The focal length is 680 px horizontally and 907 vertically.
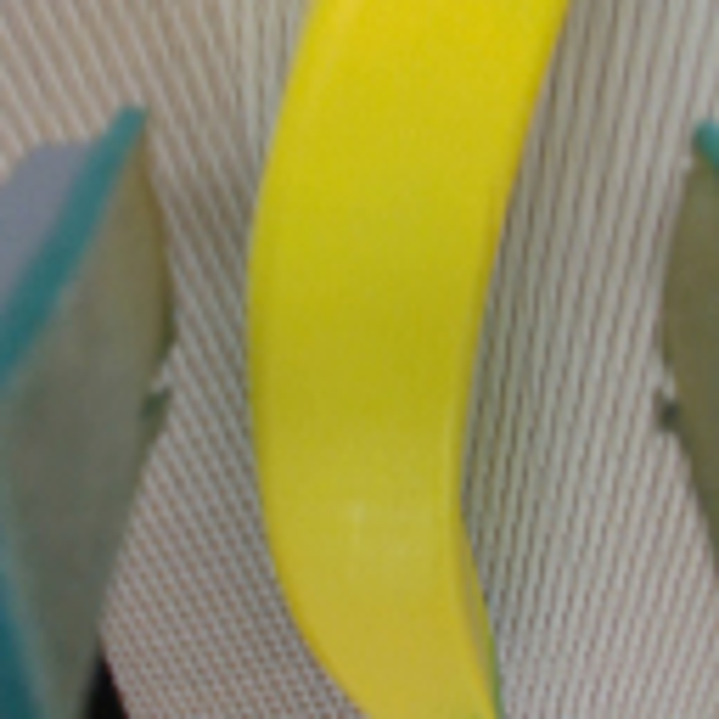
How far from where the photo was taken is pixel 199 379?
0.11m

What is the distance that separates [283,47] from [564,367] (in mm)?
57

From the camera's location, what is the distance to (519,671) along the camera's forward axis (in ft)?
0.43

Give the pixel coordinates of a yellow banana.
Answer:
(379, 367)

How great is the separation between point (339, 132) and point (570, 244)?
4.5 centimetres

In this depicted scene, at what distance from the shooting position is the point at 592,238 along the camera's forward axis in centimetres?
10.4

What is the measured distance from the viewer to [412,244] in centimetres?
7.9

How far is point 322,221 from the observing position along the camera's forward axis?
3.08 inches

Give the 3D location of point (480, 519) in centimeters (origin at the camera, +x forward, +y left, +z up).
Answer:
(11.9, -2.1, -2.0)

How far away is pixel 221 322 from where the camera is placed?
10.3 centimetres

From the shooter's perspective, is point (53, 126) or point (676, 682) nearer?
point (53, 126)

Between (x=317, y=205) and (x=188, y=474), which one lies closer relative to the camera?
(x=317, y=205)

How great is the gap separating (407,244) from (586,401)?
1.93 inches

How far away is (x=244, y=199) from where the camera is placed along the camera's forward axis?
0.10 metres

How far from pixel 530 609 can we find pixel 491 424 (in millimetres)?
31

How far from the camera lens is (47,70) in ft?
0.29

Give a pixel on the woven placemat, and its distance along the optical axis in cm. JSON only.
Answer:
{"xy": [575, 480], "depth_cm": 11.8}

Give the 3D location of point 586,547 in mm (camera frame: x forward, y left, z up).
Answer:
(123, -41, -24)
